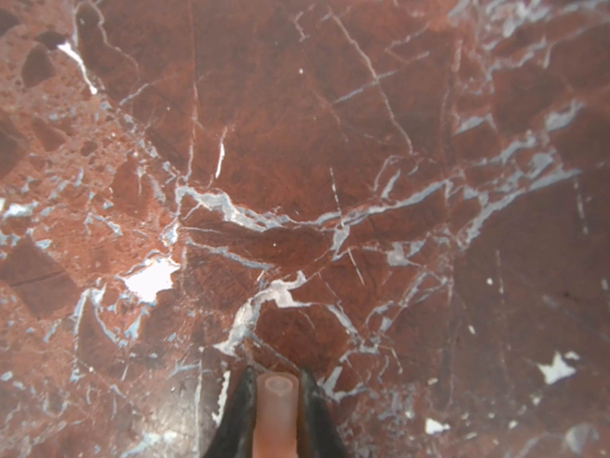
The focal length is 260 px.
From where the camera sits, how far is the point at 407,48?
11.5 centimetres

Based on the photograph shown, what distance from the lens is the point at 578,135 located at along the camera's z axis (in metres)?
0.12

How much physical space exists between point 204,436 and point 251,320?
0.143 feet

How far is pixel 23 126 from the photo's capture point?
94mm

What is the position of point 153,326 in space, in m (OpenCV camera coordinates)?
(-0.059, 0.036, 0.093)

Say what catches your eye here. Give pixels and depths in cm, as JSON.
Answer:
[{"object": "pale pink cap", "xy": [277, 412], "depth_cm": 9.1}]

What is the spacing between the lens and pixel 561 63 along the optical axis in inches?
4.75

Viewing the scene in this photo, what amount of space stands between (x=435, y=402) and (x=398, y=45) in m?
0.13

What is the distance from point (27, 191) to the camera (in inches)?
3.64

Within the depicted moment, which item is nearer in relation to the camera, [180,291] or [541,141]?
[180,291]

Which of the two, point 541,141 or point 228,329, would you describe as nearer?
point 228,329

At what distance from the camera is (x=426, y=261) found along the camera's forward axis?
10.7cm

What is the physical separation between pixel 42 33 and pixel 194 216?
0.335 ft

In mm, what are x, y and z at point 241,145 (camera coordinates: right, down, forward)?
(-27, -32, 104)

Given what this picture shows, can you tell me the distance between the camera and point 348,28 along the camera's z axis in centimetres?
11.3

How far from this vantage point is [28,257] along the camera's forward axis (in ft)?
0.30

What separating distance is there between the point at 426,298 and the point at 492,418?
0.151 feet
